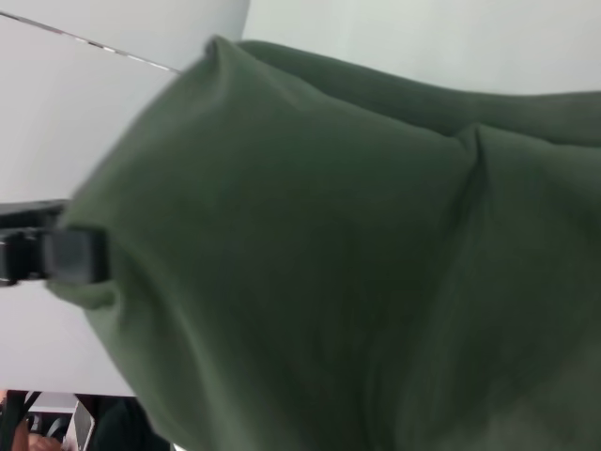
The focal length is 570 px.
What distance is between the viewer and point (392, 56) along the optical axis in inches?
15.38

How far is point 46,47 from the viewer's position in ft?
2.178

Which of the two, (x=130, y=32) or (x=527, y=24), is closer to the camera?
(x=527, y=24)

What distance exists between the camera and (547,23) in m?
0.278

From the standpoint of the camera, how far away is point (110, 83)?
703 mm

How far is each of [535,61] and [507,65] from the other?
1.8 cm

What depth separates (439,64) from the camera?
345 millimetres

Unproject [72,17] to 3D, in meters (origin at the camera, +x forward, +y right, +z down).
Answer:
(0.669, -0.271, -0.245)

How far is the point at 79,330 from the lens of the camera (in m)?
0.742

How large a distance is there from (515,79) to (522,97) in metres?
0.017

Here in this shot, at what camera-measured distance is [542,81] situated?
27.4 cm

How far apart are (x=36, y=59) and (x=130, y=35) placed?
11.3 centimetres

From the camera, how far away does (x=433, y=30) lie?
35.8 centimetres

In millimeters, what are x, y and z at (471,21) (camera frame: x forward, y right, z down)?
(328, 95, -118)

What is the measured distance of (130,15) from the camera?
696mm

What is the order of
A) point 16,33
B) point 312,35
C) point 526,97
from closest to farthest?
point 526,97
point 312,35
point 16,33

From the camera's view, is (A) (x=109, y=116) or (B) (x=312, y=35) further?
(A) (x=109, y=116)

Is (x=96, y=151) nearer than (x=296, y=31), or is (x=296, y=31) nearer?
(x=296, y=31)

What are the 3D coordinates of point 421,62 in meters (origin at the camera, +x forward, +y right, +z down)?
(0.362, 0.073, -0.105)

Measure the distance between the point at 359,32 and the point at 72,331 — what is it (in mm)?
535

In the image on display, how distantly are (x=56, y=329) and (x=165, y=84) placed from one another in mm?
342

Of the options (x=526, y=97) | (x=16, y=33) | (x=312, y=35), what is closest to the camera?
(x=526, y=97)

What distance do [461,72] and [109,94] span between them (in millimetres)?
508
